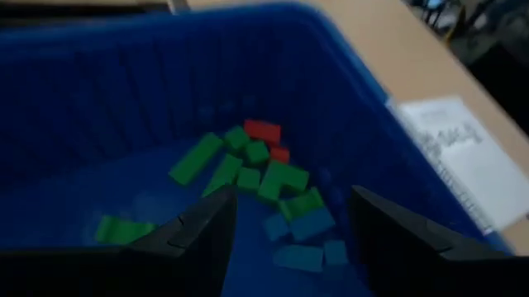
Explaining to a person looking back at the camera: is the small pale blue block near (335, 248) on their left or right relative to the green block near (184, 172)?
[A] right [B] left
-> [B] left
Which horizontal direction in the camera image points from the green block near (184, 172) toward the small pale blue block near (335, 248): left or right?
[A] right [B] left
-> [A] right
